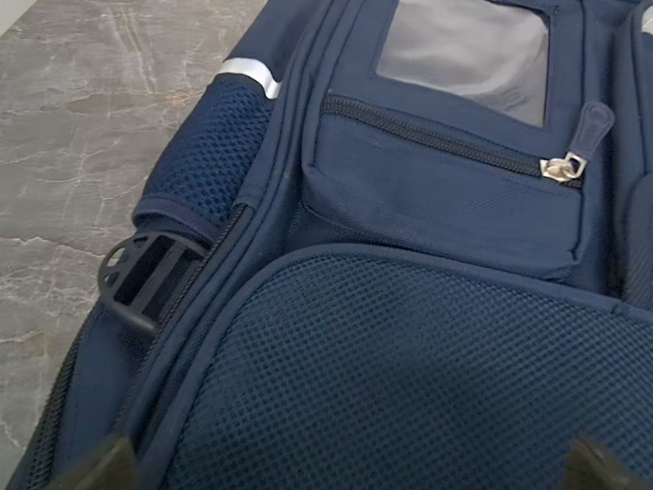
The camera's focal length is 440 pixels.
1. how far sideways is the gaping zipper @ <563, 169> from the tool tip
It's 93 millimetres to the right.
2. How far in front of the end effector tip, along its axis, is the gaping zipper @ <563, 169>?
Around 108 millimetres to go.
3. Q: Based on the wrist camera image, which vertical direction must the end effector shift to point directly at the gaping zipper @ <563, 169>?
Up from the camera's view.
